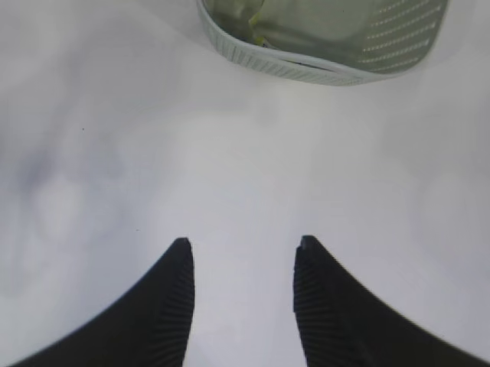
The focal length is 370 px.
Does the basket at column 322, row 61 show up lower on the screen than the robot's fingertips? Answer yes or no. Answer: no
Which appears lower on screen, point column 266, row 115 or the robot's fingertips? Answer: the robot's fingertips
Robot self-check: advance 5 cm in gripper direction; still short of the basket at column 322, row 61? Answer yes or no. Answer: yes
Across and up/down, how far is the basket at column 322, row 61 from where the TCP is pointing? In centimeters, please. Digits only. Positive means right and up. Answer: [4.8, 4.0]
